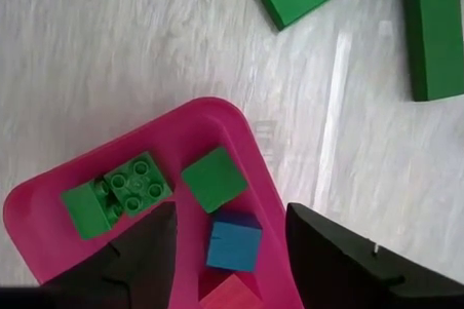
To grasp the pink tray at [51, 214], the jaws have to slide left.
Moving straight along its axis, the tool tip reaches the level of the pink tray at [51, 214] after 3.8 inches.
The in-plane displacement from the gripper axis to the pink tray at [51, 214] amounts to 4.2 inches to the left and 2.1 inches down.
